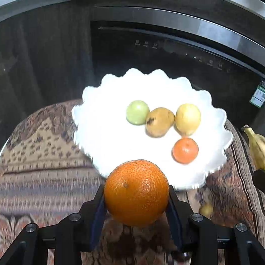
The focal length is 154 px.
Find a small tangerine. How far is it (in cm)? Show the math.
Pixel: (184, 150)
Edges: (174, 159), (195, 142)
Span in pixels = √((195 − 174)² + (159 − 142)²) = 27 px
True span ≈ 4.7 cm
Depth = focal length × true span / span in pixels = 154 × 4.7 / 27 = 26.8 cm
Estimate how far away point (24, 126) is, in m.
0.302
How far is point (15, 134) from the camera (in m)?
0.285
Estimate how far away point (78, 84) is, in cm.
53.4
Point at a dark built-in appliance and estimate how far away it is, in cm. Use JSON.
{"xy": [175, 54], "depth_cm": 36.2}
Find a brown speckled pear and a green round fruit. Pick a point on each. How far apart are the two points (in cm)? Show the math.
Brown speckled pear: at (159, 121), depth ≈ 26.9 cm
Green round fruit: at (137, 112), depth ≈ 28.6 cm
Gap in the image plane ≈ 4.5 cm
Depth gap = 28.6 − 26.9 = 1.7 cm
Total distance = √(gap in the image plane² + depth gap²) = √(4.5² + 1.7²) = 4.8 cm
